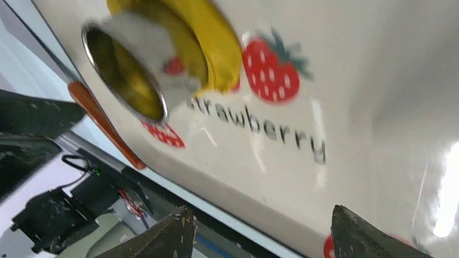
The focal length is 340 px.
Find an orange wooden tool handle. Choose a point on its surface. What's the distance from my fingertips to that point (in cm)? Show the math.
Where the fingertips would meet: pixel (262, 211), depth ≈ 14.9 cm
Orange wooden tool handle: pixel (78, 91), depth ≈ 35.3 cm
Ahead = object depth - fingertip depth = 35.3 - 14.9 = 20.4 cm
Right of the fingertips ≈ -19.3 cm
Down from the fingertips ≈ -10.2 cm
Distance = √(ahead² + right² + down²) = √(20.4² + (-19.3)² + (-10.2)²) = 29.9 cm
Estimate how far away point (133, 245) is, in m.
0.097
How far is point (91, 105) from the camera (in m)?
0.351
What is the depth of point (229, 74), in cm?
16.9
